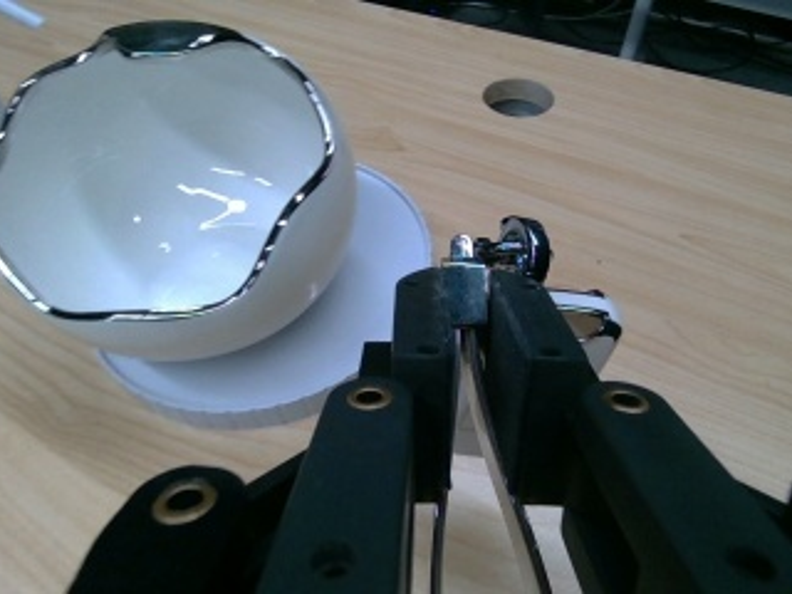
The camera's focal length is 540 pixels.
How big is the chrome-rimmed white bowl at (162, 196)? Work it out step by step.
Actual size ≈ 13.7 cm
Edges: (9, 112), (336, 270)
Apparent size = √((336 − 9)² + (270 − 112)²) = 363 px
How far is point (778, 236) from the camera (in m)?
0.289
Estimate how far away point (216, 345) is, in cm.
19.2
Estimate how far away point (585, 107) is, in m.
0.366
